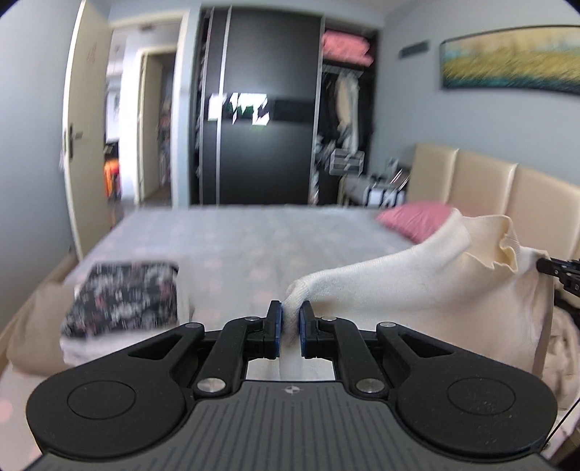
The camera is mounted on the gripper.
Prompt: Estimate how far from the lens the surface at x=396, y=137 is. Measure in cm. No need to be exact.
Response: About 223 cm

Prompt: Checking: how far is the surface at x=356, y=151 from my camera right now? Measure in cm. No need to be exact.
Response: About 271 cm

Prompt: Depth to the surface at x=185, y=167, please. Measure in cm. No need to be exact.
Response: About 233 cm

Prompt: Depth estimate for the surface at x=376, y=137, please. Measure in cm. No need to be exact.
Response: About 257 cm

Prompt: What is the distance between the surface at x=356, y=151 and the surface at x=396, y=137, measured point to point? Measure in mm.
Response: About 553 mm

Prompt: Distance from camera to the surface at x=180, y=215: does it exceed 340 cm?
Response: No

